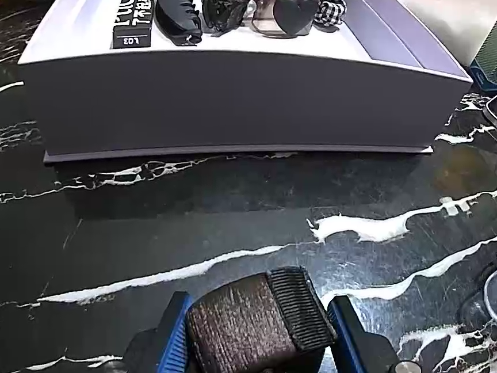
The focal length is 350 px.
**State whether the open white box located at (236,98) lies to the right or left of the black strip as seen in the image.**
Right

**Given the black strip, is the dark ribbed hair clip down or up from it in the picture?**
Down

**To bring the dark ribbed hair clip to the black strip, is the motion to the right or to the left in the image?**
Left

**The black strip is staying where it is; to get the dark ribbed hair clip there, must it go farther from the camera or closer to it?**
Farther

